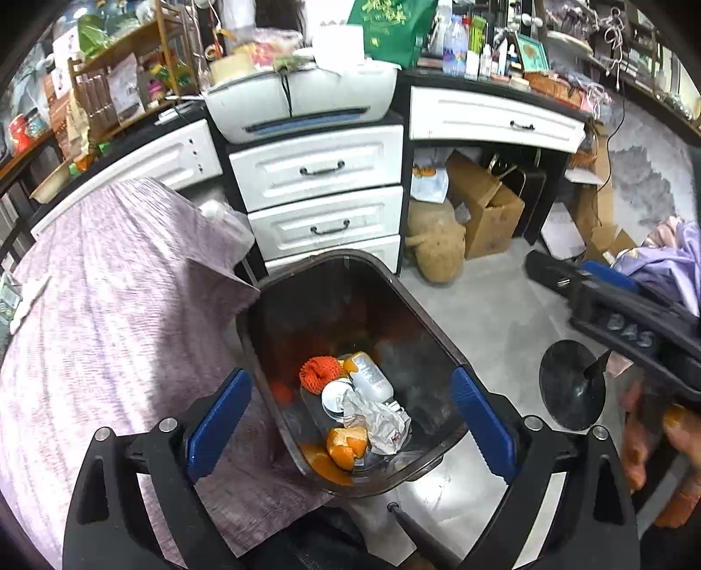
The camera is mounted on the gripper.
dist the point at (280, 515) to the brown bin located at (350, 280) in metres? Number only.
0.325

Answer this for the image: the brown bin located at (350, 280) closer to the camera than the point at (273, 241)?
Yep.

Distance of the point at (280, 515) from the lens in metres? Number only.
0.141

Which is closer to the camera if you compare the point at (450, 482) and the point at (267, 340)?
point at (267, 340)

Need depth of the point at (280, 429) from the camera. I need it in metres. Number only.
0.232

Does the gap between the lens and the point at (270, 429) exceed 0.1 m?
Yep.

